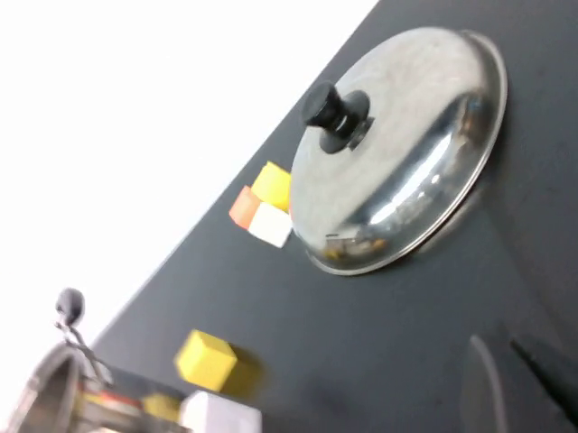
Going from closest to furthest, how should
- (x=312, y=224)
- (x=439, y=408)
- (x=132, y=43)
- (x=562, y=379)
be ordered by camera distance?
1. (x=562, y=379)
2. (x=439, y=408)
3. (x=312, y=224)
4. (x=132, y=43)

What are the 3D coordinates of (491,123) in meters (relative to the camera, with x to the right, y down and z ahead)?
(0.108, -0.051, 0.281)

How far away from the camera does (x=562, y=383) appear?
0.09 metres

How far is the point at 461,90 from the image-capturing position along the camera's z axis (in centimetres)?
28.2

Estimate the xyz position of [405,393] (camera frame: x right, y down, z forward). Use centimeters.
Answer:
(5.9, 8.1, 26.0)

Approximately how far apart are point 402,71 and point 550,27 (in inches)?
3.14

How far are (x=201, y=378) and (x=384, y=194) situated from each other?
18.3 cm

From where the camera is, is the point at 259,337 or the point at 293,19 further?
the point at 293,19

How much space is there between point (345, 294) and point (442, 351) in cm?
8.2

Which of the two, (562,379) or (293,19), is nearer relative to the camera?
(562,379)

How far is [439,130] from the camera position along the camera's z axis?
0.28 metres

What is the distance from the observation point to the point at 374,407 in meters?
0.27

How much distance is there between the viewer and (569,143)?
0.25m

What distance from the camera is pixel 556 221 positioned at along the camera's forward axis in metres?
0.24

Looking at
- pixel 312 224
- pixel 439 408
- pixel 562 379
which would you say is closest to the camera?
pixel 562 379

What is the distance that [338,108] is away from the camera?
31.4 cm

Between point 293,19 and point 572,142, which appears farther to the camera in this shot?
point 293,19

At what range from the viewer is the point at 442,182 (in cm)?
27.9

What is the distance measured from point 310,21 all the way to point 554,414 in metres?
0.54

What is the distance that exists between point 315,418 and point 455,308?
100 millimetres

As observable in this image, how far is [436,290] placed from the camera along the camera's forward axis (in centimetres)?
27.3

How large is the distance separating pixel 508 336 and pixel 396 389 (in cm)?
6.3

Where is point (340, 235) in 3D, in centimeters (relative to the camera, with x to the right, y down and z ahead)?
(3.4, 0.8, 31.3)
